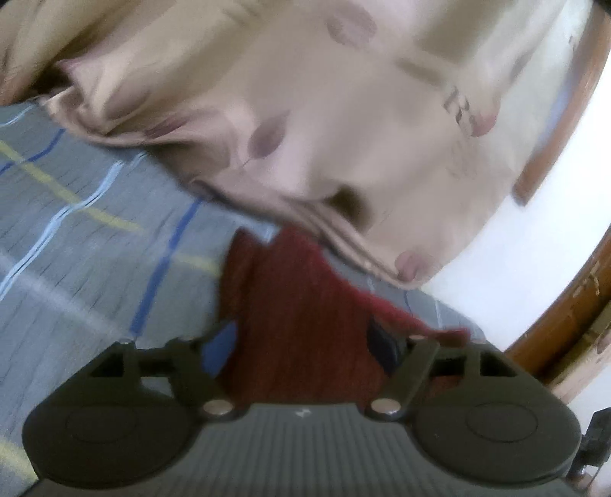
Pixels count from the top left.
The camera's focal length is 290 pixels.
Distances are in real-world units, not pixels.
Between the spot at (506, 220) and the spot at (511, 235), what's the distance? 5.5 centimeters
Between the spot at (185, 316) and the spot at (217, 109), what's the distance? 31.2 centimeters
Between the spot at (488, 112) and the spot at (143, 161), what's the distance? 50.6 centimeters
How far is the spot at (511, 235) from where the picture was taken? 54.5 centimeters
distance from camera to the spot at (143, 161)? 29.5 centimeters
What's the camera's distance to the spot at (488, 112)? 33.9 centimeters
